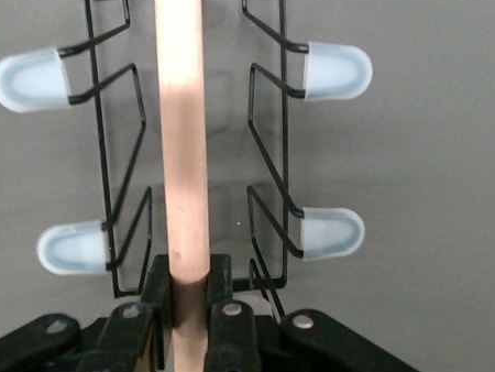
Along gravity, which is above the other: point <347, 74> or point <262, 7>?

Point <347, 74>.

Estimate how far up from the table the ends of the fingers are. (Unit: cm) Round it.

16 cm.

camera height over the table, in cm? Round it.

31 cm.

